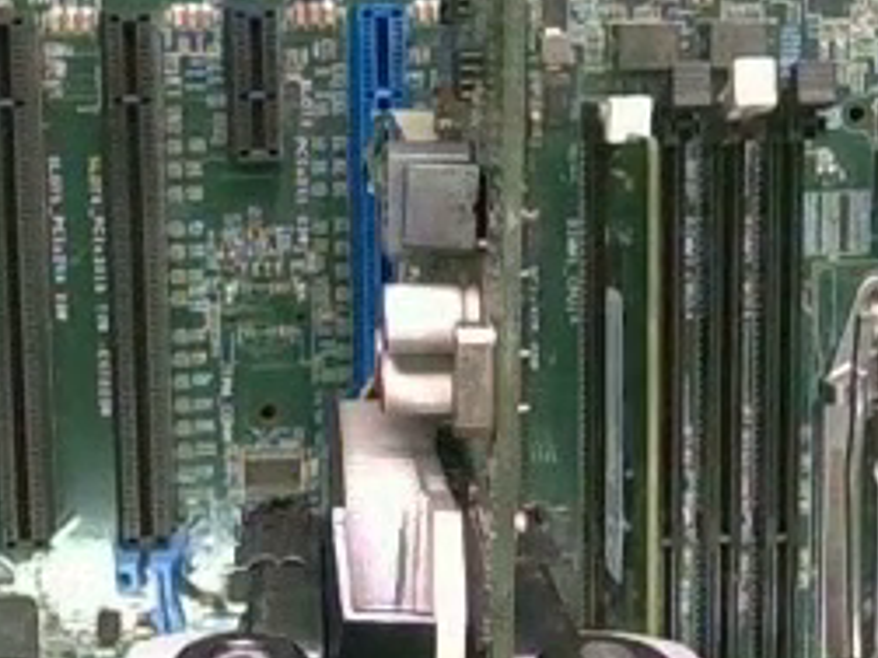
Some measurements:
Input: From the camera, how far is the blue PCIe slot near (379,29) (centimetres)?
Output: 22.7
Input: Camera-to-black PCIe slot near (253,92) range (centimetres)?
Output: 22.4
